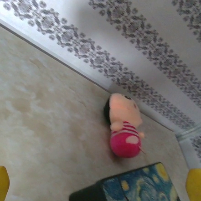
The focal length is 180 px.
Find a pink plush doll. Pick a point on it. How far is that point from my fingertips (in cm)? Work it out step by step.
Where the fingertips would meet: at (97, 176), depth: about 9.4 cm
Pink plush doll: at (124, 128), depth: about 45.6 cm
Forward = object depth - fingertip depth = 45.6 - 9.4 = 36.2 cm
Right of the fingertips: about 7.1 cm
Down from the fingertips: about 1.0 cm
Distance = sqrt(forward^2 + right^2 + down^2) = sqrt(36.2^2 + 7.1^2 + 1.0^2) = 36.9 cm
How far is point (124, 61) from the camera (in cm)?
55.7
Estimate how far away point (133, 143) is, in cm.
43.0
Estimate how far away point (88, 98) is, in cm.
52.4
